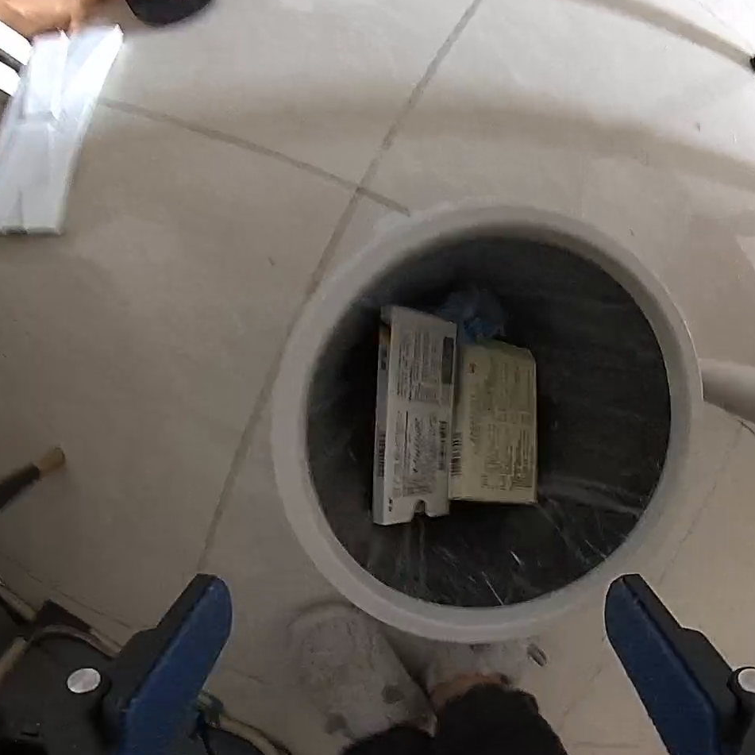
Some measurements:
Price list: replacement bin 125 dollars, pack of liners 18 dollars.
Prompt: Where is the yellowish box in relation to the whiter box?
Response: The yellowish box is right beside the whiter box, to its right.

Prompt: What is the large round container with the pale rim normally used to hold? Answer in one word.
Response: Trash

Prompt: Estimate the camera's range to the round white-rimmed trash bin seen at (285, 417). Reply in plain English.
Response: Maybe 23.7 cm.

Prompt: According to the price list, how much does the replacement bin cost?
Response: 125 dollars

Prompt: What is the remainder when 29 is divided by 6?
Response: The remainder is 5

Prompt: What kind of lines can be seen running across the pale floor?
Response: Thin, darker straight lines run between the floor tiles.

